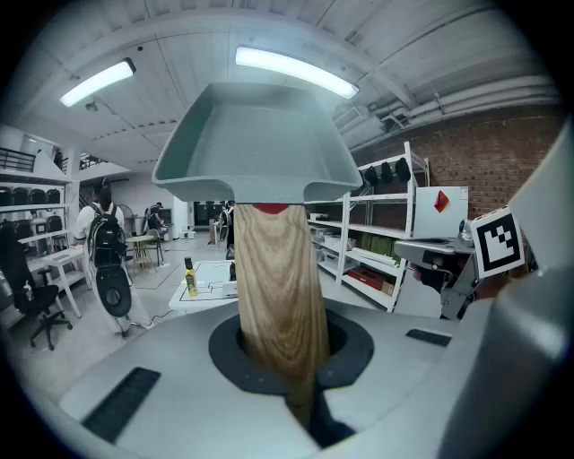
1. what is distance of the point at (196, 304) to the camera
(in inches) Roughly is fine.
21 inches
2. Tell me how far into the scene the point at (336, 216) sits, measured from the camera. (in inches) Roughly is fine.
122 inches
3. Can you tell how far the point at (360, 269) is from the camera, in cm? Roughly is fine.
215 centimeters
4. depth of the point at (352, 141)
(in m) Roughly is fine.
2.21 meters
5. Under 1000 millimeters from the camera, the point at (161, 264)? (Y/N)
N
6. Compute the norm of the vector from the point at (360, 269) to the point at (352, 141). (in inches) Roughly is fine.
95 inches
